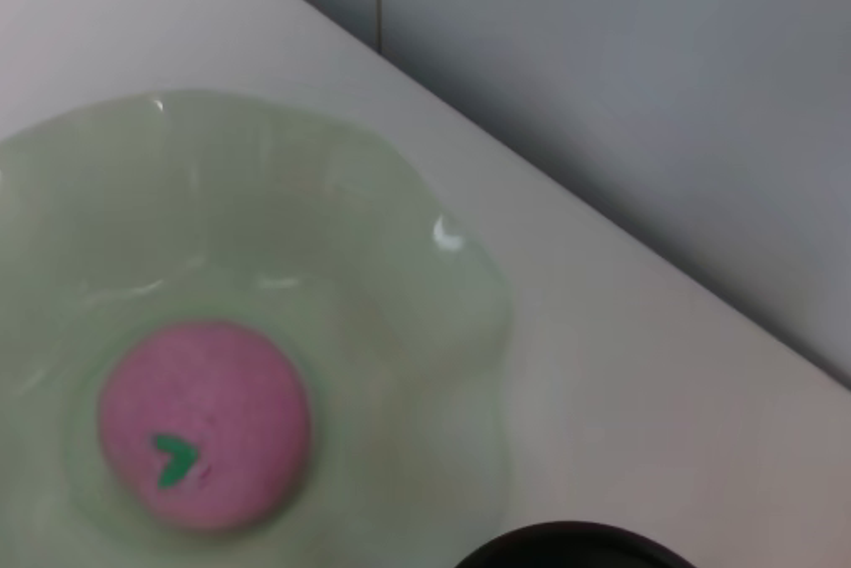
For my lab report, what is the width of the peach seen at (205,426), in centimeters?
6.8 cm
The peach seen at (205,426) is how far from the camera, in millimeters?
303 mm
